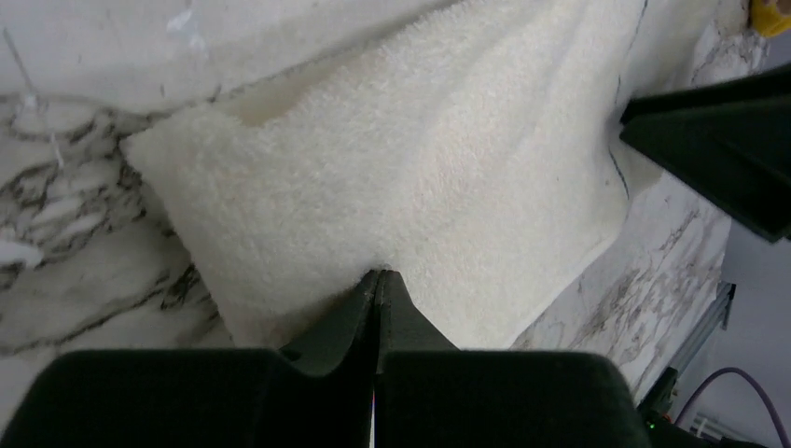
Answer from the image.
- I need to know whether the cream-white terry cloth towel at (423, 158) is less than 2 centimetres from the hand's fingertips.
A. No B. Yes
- A
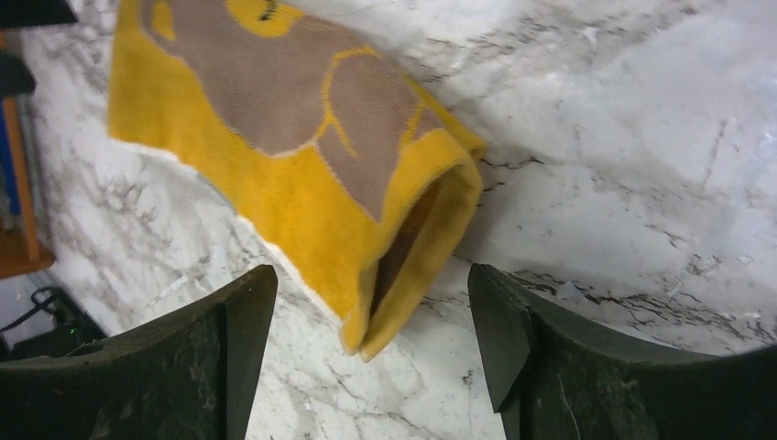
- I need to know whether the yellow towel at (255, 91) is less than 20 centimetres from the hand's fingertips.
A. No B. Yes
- B
